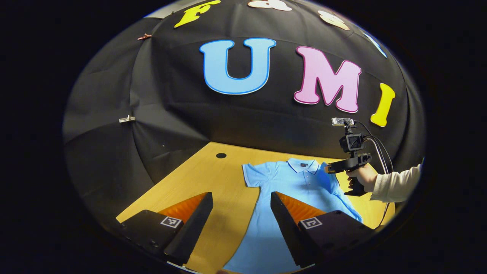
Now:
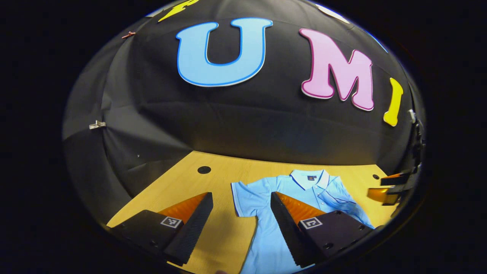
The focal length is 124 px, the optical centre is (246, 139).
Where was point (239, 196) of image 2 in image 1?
[248, 173]
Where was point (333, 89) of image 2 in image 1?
[318, 96]
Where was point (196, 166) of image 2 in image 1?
[214, 153]
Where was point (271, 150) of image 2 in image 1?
[273, 142]
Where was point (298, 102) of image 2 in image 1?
[292, 107]
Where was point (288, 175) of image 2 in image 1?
[285, 161]
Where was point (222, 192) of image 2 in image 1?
[234, 173]
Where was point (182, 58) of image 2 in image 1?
[208, 70]
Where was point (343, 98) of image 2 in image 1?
[327, 103]
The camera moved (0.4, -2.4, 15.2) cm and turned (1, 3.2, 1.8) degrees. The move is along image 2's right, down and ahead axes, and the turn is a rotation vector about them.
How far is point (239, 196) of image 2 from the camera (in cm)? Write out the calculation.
Match in image 1: (248, 173)
Lens distortion: too large to triangulate
Depth by eye ≈ 31.2 cm
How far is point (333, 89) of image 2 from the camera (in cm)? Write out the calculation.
Match in image 1: (318, 96)
Lens distortion: too large to triangulate
Depth by eye ≈ 27.0 cm
